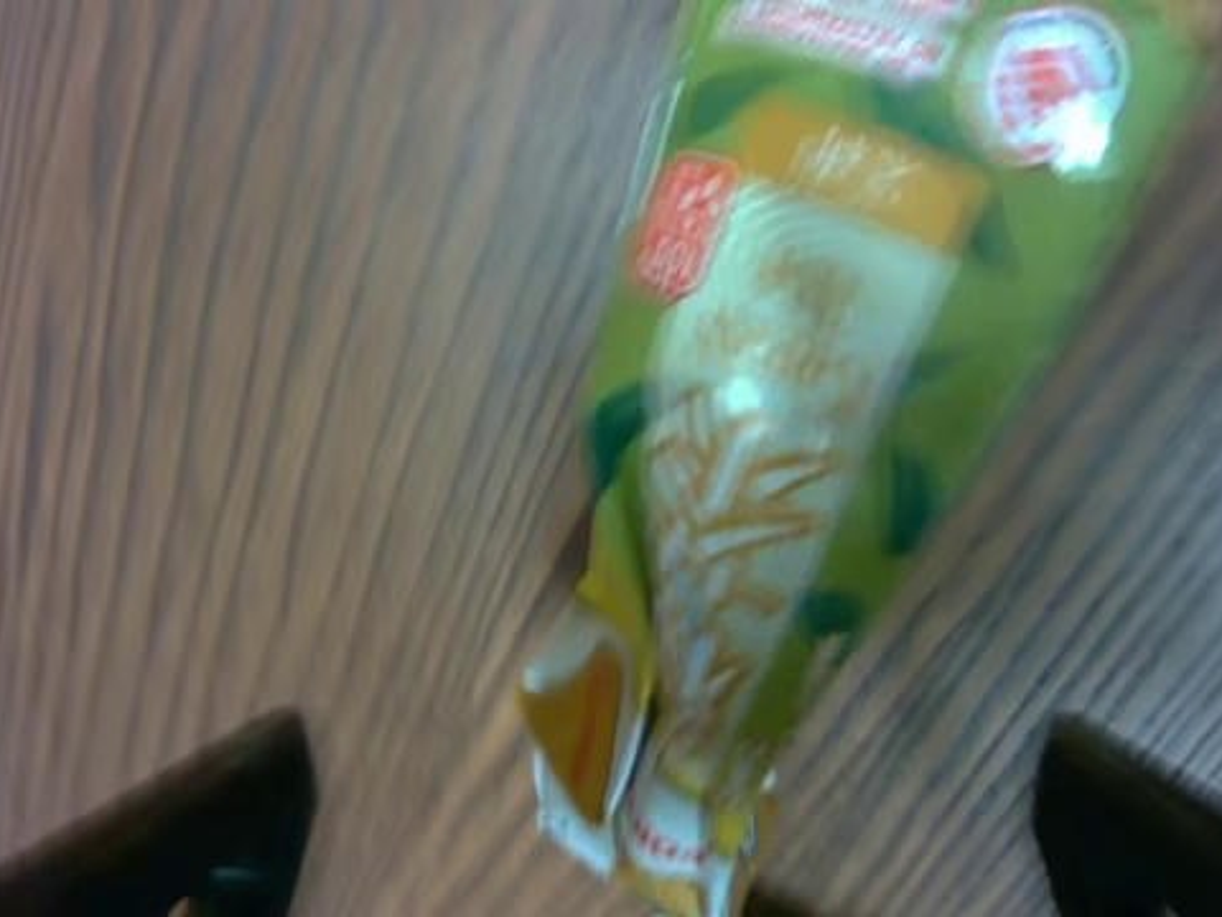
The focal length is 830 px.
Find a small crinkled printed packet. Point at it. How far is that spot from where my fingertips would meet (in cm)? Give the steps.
Where the fingertips would meet: pixel (667, 758), depth ≈ 9.5 cm
Small crinkled printed packet: pixel (907, 149), depth ≈ 8.3 cm
Forward = object depth - fingertip depth = 8.3 - 9.5 = -1.2 cm
Right of the fingertips ≈ 2.4 cm
Down from the fingertips ≈ -6.6 cm
Total distance = √(forward² + right² + down²) = √((-1.2)² + 2.4² + (-6.6)²) = 7.1 cm
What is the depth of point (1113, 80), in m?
0.081
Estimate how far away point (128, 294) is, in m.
0.165
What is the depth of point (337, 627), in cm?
17.3
